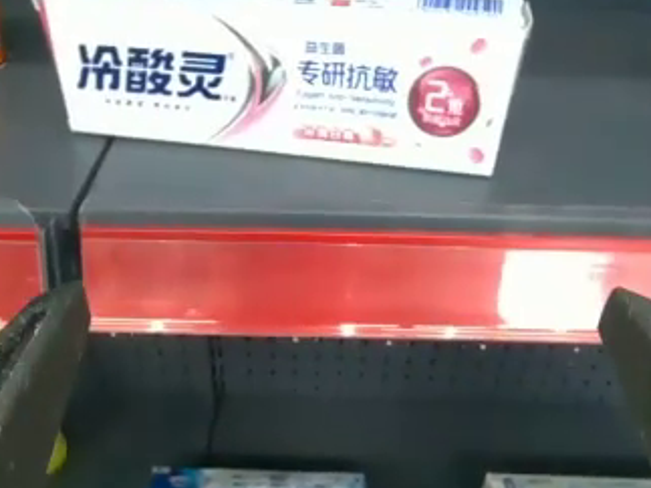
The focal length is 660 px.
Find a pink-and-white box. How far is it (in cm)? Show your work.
Pixel: (291, 73)
Edges: (47, 35), (512, 85)
Apparent size = sqrt((512 - 47)^2 + (85 - 35)^2) = 468 px
Physical size: about 18.6 cm
Distance = focal length * physical size / apparent size = 660 * 18.6 / 468 = 26.2 cm
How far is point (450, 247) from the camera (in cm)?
24.5
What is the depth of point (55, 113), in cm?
30.8
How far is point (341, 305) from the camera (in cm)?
25.0
